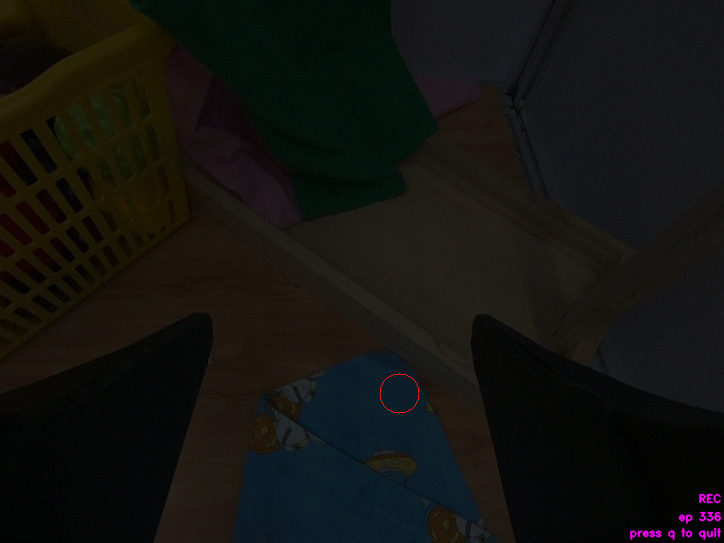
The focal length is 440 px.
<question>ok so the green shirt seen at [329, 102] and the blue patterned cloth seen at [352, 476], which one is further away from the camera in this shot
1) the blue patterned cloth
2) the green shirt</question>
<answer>2) the green shirt</answer>
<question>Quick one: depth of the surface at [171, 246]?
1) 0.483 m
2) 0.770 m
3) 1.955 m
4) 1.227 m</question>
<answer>1) 0.483 m</answer>
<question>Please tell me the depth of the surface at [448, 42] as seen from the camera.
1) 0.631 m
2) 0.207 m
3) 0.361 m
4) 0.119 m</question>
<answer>1) 0.631 m</answer>
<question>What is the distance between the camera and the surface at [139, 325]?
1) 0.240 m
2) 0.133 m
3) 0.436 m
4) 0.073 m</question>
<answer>3) 0.436 m</answer>
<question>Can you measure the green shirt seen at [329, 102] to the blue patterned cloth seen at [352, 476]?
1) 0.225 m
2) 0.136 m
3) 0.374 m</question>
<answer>3) 0.374 m</answer>
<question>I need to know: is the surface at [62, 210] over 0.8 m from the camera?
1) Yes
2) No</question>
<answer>2) No</answer>
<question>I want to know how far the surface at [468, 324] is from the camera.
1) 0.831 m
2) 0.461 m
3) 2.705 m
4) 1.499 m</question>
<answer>2) 0.461 m</answer>
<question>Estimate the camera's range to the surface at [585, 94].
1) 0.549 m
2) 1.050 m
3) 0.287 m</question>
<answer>1) 0.549 m</answer>
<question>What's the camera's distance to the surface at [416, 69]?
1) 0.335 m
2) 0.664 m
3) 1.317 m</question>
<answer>2) 0.664 m</answer>
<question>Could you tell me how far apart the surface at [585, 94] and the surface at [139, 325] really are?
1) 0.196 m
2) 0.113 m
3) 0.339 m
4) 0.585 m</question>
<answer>4) 0.585 m</answer>
